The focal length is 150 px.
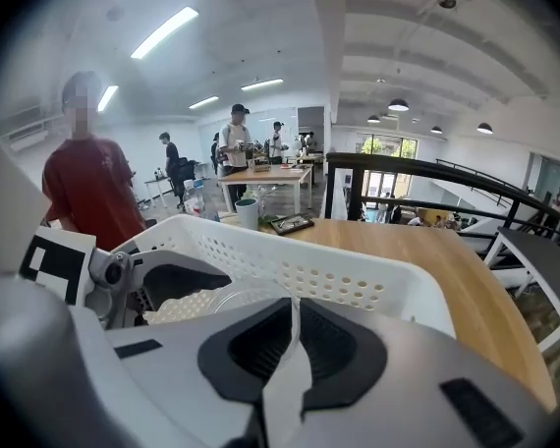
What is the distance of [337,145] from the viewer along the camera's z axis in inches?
219.04

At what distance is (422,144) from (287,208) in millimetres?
6631

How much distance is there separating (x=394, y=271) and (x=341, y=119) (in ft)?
22.368

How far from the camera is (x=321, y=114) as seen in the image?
13.384 ft

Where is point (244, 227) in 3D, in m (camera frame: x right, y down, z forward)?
(-0.134, 0.013, 0.551)

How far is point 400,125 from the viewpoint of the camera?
413.0cm

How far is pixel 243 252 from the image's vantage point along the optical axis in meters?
0.196

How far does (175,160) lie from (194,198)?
3048 mm

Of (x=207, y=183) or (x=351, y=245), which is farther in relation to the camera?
(x=207, y=183)

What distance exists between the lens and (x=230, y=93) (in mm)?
4178

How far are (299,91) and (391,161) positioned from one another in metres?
4.990

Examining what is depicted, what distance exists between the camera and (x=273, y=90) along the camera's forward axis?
3.901 meters

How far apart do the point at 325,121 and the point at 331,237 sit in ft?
16.982

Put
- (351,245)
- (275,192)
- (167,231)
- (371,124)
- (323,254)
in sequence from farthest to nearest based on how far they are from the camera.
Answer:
1. (371,124)
2. (275,192)
3. (351,245)
4. (167,231)
5. (323,254)

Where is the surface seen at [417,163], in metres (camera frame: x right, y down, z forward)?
(0.677, -0.311, 0.537)

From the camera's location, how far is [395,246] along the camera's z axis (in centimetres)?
42.9

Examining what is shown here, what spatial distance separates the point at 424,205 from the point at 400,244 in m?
0.504

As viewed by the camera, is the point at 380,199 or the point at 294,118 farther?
the point at 294,118

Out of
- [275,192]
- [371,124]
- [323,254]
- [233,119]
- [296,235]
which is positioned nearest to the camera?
[323,254]

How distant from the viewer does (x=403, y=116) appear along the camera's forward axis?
3877 millimetres

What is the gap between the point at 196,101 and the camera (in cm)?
435.4

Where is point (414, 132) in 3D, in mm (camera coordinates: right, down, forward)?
(5270, -3778, 4028)

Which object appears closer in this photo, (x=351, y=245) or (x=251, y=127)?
(x=351, y=245)
